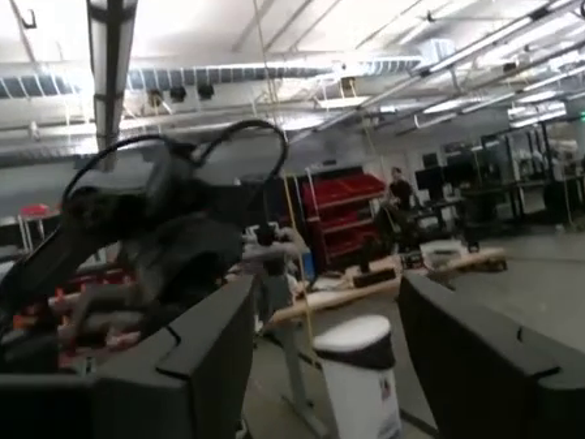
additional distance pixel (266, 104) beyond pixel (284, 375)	5.8 feet
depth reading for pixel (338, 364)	7.1 feet
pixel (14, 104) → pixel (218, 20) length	6.8 feet
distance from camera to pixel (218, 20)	11.7 feet
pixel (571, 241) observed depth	17.4 feet
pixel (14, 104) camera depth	12.7 feet
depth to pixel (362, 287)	8.3 feet
